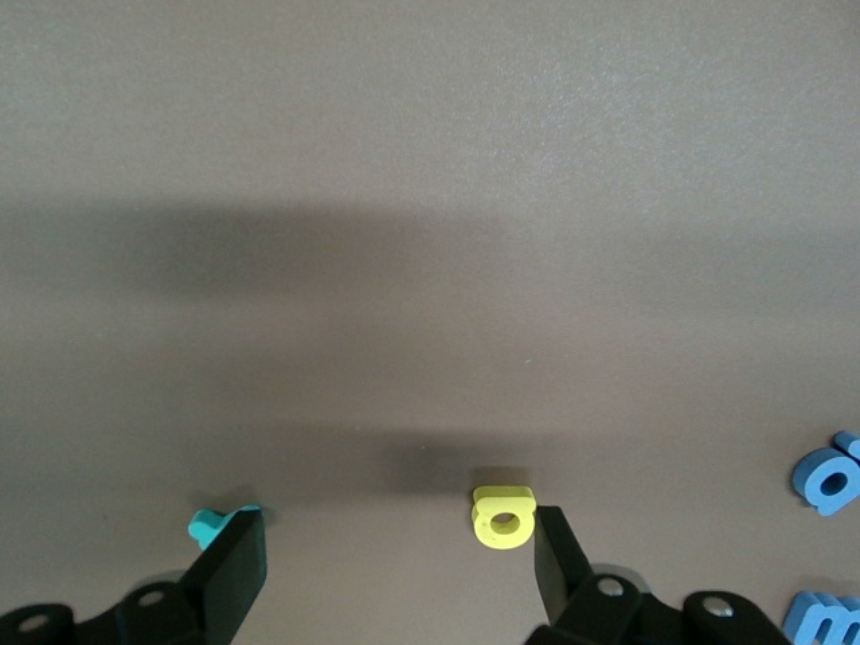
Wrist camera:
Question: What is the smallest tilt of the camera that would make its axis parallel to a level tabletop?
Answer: 75°

